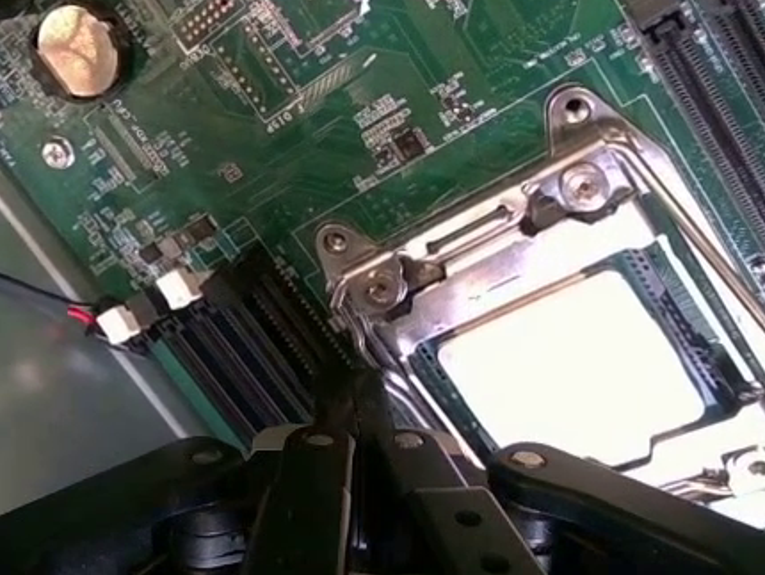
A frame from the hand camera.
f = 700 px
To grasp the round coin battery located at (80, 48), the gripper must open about 0.021 m.
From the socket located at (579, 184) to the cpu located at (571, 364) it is 0.039 m.
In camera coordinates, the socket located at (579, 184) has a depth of 0.131 m.
